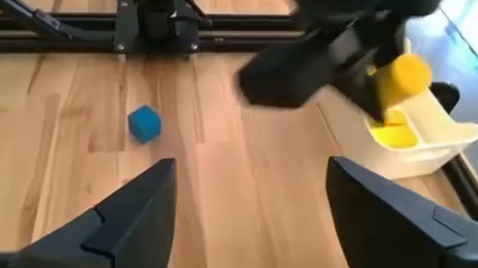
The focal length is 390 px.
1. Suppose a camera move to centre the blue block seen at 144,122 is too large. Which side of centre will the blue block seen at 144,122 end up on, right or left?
Right.
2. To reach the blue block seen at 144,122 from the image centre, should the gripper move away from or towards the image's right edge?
Away from.
